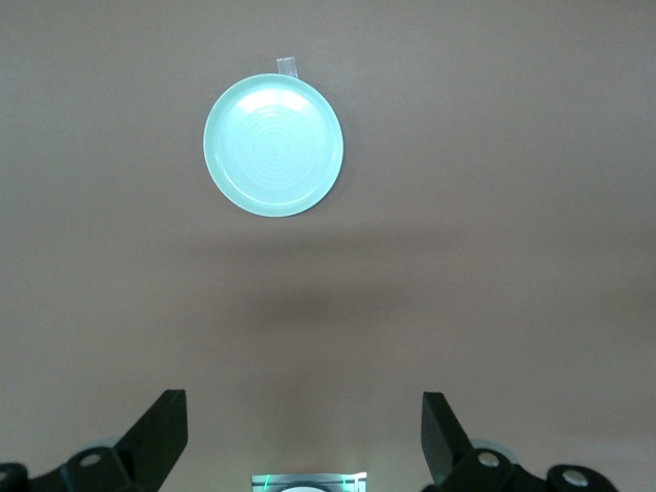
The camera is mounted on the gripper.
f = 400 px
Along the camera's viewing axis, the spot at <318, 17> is 20.0 in out.
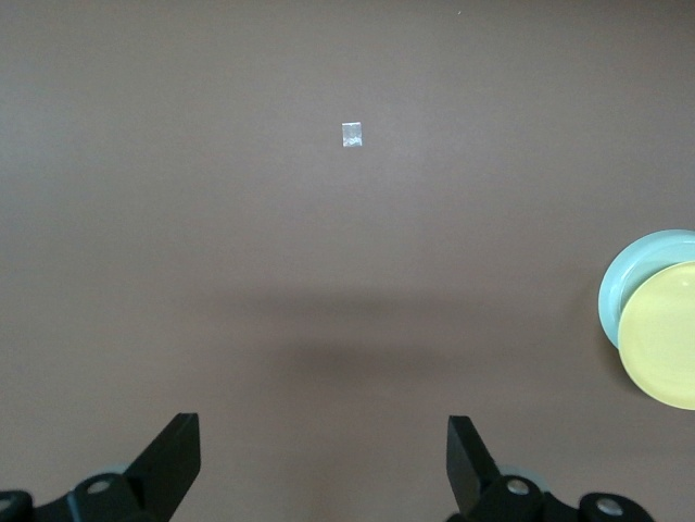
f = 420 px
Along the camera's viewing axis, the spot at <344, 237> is 21.8 in out.
